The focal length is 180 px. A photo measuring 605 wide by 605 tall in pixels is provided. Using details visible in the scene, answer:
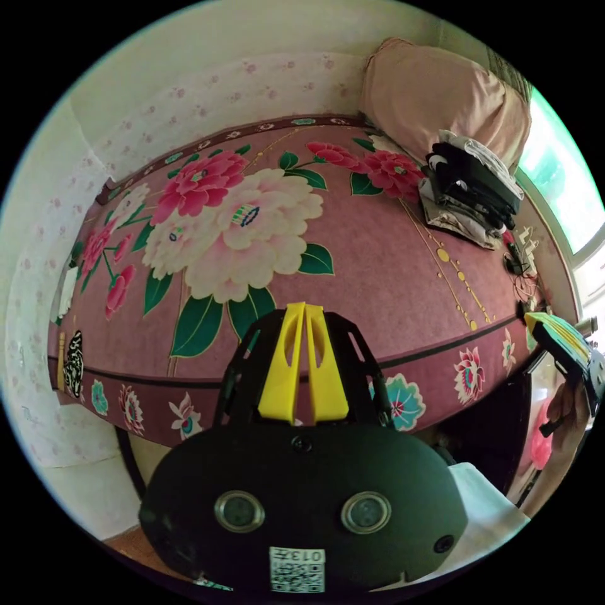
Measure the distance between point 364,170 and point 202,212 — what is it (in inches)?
28.34

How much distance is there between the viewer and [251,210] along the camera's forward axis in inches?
22.25

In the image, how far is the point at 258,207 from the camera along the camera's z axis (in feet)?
1.867

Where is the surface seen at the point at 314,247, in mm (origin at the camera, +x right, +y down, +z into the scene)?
(27, -176, 500)

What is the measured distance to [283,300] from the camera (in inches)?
17.65

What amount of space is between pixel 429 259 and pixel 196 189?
1.021 m

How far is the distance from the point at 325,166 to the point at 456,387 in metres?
0.966

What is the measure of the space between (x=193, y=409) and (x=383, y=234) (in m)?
0.754

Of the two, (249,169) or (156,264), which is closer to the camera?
(156,264)

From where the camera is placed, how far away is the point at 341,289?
455 millimetres

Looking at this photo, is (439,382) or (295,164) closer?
(439,382)

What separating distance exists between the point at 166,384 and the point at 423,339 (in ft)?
2.363

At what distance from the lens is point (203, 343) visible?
1.373 feet

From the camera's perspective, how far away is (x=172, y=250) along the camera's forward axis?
0.530m

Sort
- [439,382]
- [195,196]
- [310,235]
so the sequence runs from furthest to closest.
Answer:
[195,196] > [310,235] > [439,382]

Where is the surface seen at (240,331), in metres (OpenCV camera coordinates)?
(-0.161, 0.058, 0.427)

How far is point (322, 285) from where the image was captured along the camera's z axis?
0.459m

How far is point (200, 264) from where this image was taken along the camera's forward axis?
50.0 cm

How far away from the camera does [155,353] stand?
0.411 metres

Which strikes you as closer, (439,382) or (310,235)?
(439,382)

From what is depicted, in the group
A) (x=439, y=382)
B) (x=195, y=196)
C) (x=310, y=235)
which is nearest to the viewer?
(x=439, y=382)

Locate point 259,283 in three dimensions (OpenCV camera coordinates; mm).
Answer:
(-120, -66, 468)

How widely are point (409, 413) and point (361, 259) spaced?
0.435m
